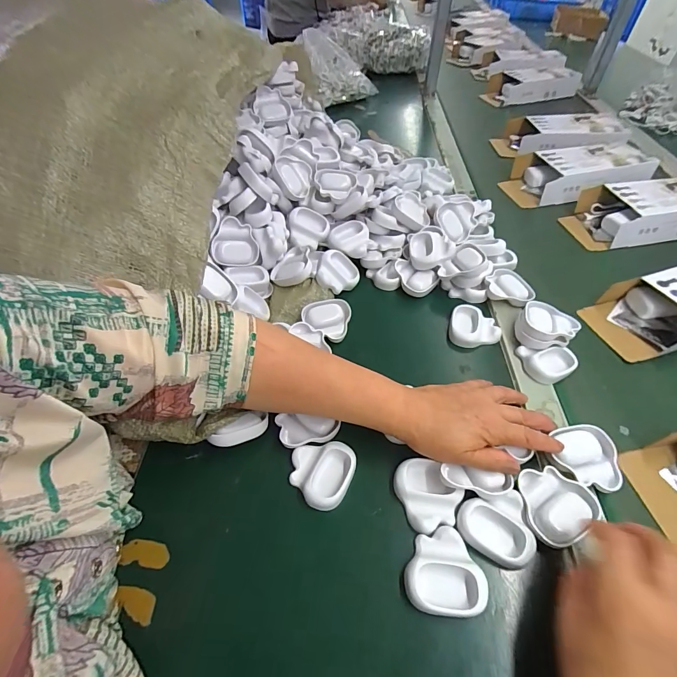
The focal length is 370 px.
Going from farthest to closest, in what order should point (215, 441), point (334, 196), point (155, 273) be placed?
1. point (334, 196)
2. point (155, 273)
3. point (215, 441)

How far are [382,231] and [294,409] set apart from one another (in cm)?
32.4

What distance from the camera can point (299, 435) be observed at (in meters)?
0.38

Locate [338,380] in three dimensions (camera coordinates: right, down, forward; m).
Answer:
(0.000, 0.038, 0.337)

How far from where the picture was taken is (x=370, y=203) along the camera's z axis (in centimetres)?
54.5

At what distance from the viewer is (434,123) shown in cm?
86.5

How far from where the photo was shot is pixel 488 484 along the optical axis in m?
0.33

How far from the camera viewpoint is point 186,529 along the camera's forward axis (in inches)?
13.07

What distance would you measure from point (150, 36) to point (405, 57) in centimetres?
84.3

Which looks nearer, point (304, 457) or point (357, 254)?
point (304, 457)

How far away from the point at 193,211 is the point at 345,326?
219 millimetres

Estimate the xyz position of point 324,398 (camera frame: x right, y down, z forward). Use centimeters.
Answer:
(-1.3, 5.5, 33.7)

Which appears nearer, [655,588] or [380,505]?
[655,588]

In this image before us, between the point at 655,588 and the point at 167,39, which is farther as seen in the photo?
the point at 167,39

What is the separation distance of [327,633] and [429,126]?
962 millimetres

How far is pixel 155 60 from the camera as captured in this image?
17.93 inches

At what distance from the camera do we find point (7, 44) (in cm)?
37.0

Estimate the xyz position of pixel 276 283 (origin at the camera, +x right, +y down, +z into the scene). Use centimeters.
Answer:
(-8.5, -7.6, 50.6)

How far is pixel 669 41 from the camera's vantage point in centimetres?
182.5

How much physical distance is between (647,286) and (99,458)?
0.62m

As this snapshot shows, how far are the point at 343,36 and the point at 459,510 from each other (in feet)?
4.15

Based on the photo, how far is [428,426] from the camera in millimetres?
331

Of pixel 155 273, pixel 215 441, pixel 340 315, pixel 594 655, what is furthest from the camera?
pixel 340 315
